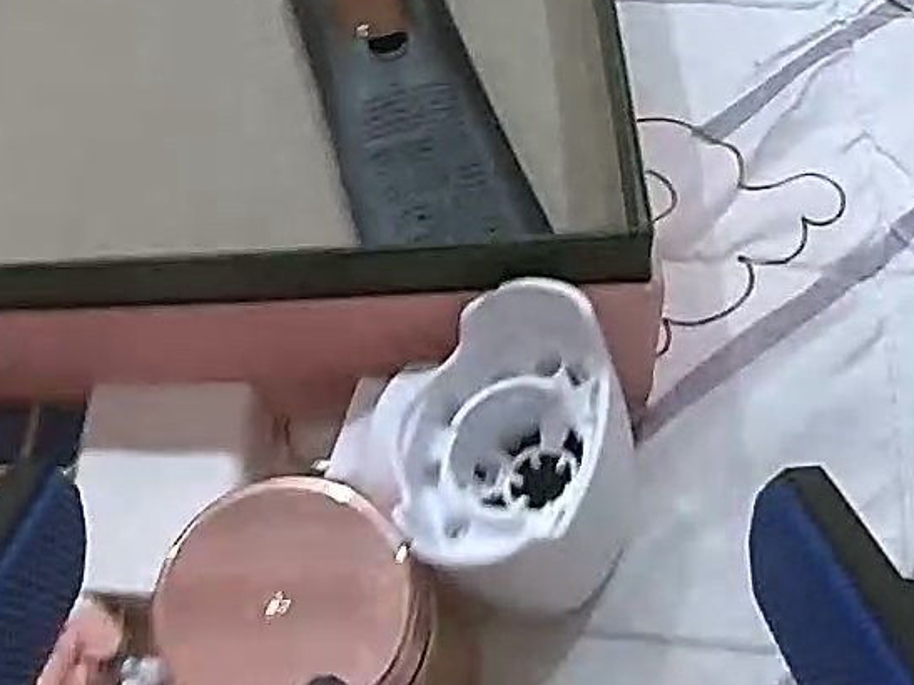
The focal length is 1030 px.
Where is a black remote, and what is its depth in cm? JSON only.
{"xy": [426, 164], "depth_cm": 25.5}
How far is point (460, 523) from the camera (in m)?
0.18
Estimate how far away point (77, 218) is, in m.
0.28
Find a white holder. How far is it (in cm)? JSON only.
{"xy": [510, 451], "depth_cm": 19.3}
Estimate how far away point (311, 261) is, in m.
0.19
